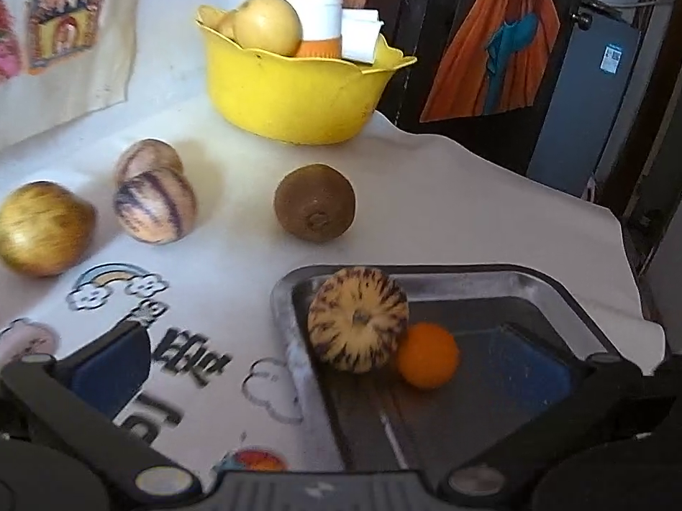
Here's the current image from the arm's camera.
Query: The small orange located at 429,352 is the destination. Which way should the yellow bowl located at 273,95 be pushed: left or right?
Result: Right.
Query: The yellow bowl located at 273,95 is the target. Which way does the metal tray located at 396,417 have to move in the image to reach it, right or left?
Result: Left.
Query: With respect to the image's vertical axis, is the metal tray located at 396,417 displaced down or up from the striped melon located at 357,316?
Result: Down.
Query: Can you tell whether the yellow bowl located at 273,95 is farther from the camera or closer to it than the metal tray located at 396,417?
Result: Farther.
